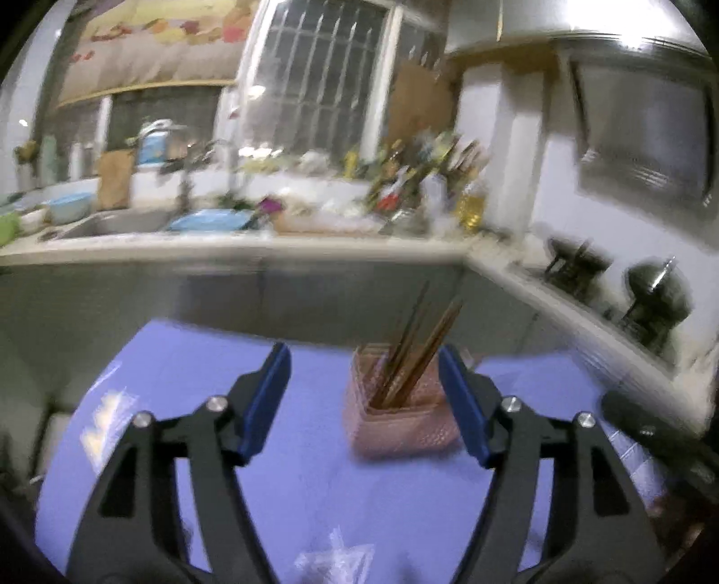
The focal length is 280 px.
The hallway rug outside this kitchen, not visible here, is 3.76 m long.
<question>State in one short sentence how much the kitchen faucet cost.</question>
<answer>I can't tell the faucet's cost from the photo.</answer>
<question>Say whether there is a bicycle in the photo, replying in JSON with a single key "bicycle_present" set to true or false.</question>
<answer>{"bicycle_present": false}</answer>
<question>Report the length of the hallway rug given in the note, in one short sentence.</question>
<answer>The hallway rug is 3.76 m long.</answer>
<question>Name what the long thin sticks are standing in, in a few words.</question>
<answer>A pink basket</answer>
<question>I need to know which of the kitchen counter at pixel (270, 244) and the pink perforated utensil basket at pixel (398, 427) is farther from the camera.</question>
<answer>My answer is the kitchen counter.</answer>
